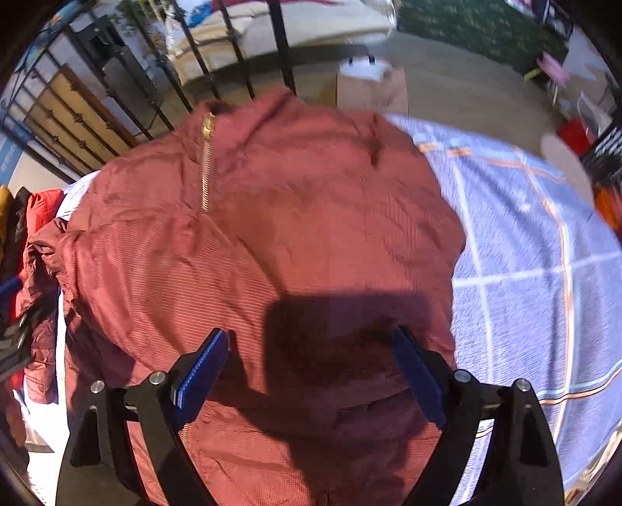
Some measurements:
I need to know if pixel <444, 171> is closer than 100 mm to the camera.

Nope

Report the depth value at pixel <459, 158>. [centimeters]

23.0

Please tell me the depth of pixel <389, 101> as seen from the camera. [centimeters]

63.5

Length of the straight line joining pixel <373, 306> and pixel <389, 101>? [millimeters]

792

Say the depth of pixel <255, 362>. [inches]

5.2

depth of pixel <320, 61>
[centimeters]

91.9

